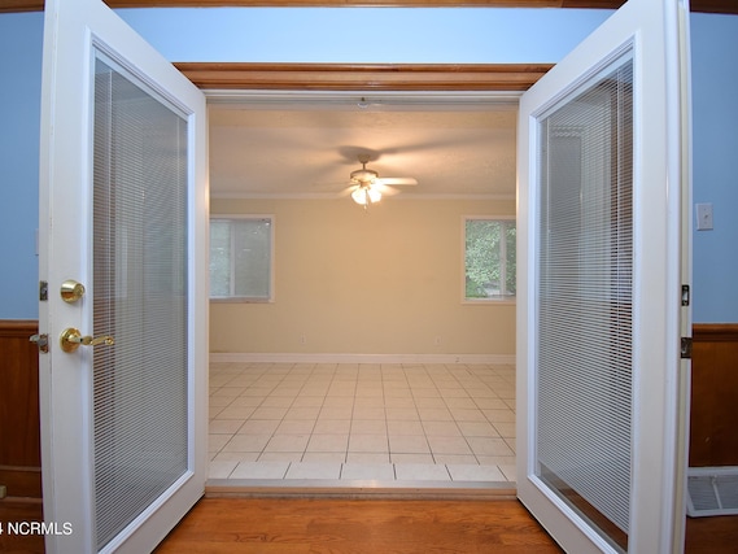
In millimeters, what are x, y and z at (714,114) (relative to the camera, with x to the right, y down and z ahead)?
(1579, -741, 1618)

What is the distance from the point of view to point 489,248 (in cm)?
489

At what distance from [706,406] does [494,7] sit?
6.82 ft

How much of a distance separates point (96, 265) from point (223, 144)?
2.28 meters

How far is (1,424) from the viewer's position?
5.60ft

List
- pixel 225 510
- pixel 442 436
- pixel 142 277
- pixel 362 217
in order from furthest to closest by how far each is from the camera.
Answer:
pixel 362 217 → pixel 442 436 → pixel 225 510 → pixel 142 277

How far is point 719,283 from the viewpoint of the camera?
5.35 ft

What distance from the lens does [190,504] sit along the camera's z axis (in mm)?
1564

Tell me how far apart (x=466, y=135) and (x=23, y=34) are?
8.69 ft

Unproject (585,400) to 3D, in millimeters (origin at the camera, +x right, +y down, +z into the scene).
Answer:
(792, 451, 1294)

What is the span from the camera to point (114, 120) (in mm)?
1184

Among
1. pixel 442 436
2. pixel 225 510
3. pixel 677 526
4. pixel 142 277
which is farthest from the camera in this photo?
pixel 442 436

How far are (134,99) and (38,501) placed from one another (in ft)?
6.16

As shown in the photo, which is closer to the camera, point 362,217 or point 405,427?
point 405,427

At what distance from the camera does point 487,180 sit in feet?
13.5

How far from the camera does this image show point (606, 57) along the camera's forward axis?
1149 millimetres

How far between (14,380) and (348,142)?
2515 mm

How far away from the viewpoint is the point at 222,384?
3827 millimetres

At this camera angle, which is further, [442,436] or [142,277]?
[442,436]

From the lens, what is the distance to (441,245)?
4.81 m

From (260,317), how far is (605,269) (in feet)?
14.2

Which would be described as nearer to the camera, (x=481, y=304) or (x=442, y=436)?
(x=442, y=436)

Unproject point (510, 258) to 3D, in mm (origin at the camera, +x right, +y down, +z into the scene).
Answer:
(1942, -248, 4868)
